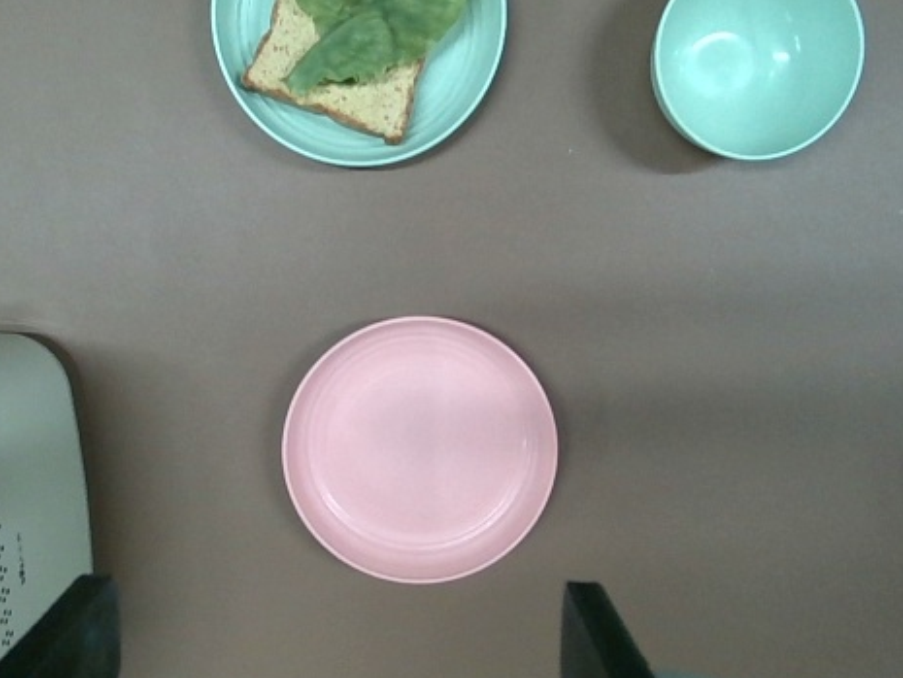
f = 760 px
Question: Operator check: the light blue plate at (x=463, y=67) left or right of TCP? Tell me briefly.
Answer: Looks like right.

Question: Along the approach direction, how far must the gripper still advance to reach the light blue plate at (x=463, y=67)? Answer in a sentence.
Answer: I'd say 14.6 inches.

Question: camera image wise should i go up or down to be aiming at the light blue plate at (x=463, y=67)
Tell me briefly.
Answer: Up from the camera's view.

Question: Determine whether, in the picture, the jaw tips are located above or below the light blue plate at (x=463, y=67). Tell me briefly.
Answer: The jaw tips appear below the light blue plate at (x=463, y=67) in the picture.

